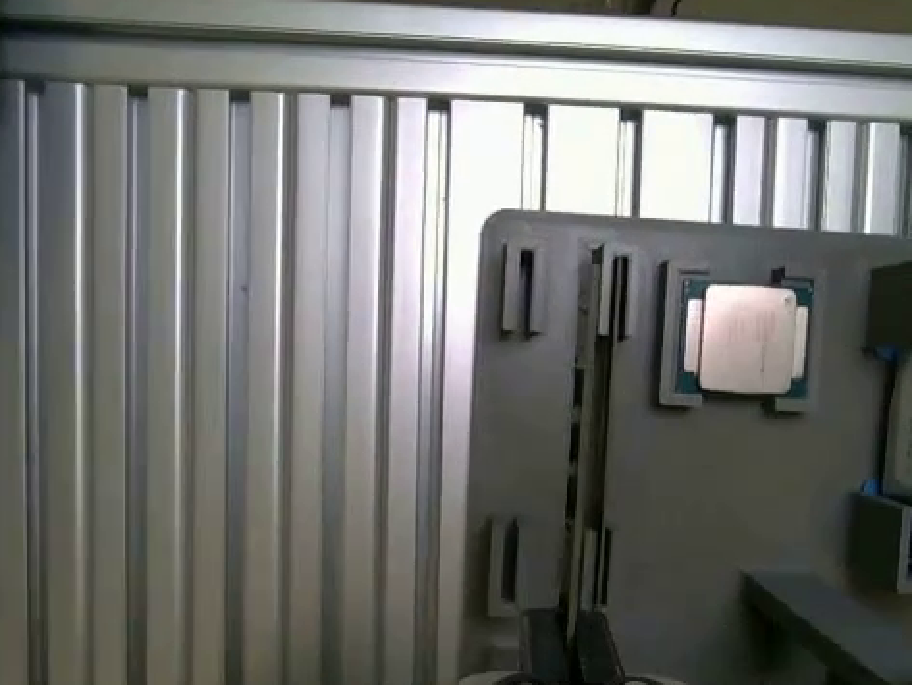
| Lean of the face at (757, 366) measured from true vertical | 89° |
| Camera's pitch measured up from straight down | 2° |
